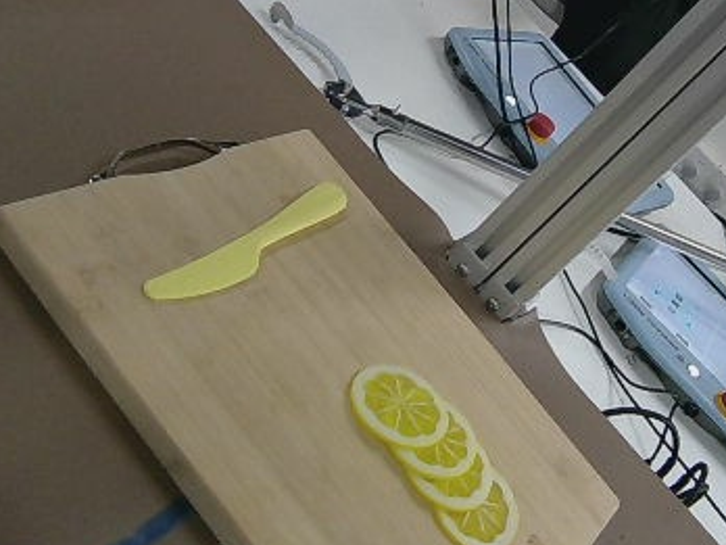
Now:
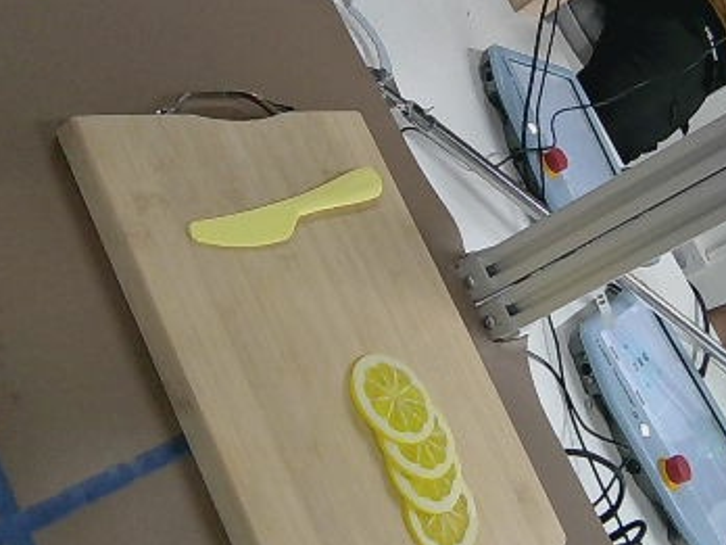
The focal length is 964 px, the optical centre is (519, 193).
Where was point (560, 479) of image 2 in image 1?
[601, 442]
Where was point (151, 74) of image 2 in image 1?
[78, 145]
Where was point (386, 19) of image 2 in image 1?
[336, 30]
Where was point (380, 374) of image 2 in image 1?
[381, 385]
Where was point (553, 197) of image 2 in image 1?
[548, 163]
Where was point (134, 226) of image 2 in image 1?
[85, 301]
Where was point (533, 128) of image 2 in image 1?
[511, 100]
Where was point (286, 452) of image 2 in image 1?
[295, 486]
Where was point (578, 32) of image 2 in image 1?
out of view
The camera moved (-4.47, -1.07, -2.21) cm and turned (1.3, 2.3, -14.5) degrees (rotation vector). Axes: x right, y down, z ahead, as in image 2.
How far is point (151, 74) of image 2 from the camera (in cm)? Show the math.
Same point in image 1: (78, 145)
Lens distortion: small
With the camera's turn undone = (78, 145) rotated by (-1.3, -2.3, 14.5) degrees = (56, 50)
Shift in x = 56 - 151 = -95 px
Pixels from centre = 56 - 519 = -463 px
Depth = (focal length * move right - pixels from centre * move ahead) / shift = (964 * (-4.47) - (-463) * (-2.21)) / (-95) = (-4309.08 - 1023.23) / (-95) = -5332.31 / (-95) = 56.1 cm
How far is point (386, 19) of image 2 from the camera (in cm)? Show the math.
Same point in image 1: (336, 30)
Lens distortion: small
With the camera's turn undone = (336, 30) rotated by (-1.3, -2.3, 14.5) degrees = (341, 5)
Shift in x = 341 - 386 = -45 px
Pixels from centre = 341 - 519 = -178 px
Depth = (focal length * move right - pixels from centre * move ahead) / shift = (964 * (-4.47) - (-178) * (-2.21)) / (-45) = (-4309.08 - 393.38) / (-45) = -4702.46 / (-45) = 104.5 cm
